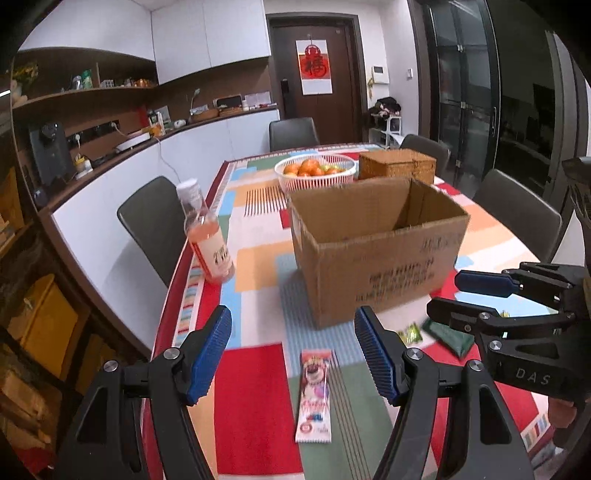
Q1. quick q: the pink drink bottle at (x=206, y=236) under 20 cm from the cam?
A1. no

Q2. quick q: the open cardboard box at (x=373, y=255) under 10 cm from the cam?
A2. no

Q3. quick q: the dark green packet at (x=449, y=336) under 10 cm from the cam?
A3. no

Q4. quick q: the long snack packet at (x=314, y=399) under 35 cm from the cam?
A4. yes

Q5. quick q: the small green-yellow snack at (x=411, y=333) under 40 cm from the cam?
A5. yes

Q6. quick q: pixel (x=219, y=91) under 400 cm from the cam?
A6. yes

